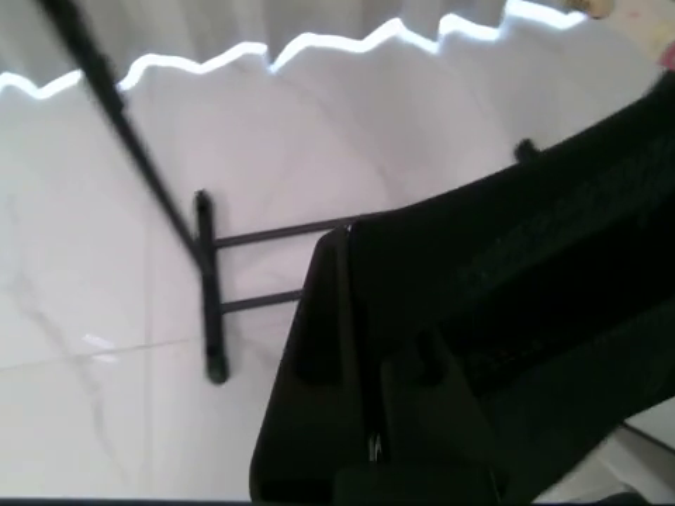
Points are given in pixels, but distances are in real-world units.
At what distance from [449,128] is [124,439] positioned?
92.4cm

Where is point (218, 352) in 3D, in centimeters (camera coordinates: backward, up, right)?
(-78.5, -17.3, -20.7)

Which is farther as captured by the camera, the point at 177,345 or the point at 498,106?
the point at 498,106

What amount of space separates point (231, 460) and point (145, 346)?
25.4 centimetres

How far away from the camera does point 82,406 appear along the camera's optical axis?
2.487 ft

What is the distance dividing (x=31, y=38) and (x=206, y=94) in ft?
1.294

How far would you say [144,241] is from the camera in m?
0.905

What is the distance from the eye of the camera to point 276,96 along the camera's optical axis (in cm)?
109.5

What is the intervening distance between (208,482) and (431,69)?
1034 mm

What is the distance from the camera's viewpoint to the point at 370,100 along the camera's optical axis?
1.103 m

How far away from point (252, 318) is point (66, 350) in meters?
0.341

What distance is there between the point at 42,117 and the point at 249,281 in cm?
65.8

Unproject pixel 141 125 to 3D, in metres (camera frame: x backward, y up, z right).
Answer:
(-1.042, 0.299, -0.460)

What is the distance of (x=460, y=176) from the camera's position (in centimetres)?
102.0

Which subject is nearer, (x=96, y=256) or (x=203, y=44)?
(x=96, y=256)

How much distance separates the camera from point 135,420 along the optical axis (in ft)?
2.471

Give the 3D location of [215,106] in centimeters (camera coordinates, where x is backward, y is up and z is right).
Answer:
(-107.4, 35.1, -29.1)

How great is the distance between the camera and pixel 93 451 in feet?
2.390

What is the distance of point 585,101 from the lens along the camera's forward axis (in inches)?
44.37

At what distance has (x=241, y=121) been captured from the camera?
1058 millimetres

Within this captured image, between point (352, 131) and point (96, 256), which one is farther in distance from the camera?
point (352, 131)
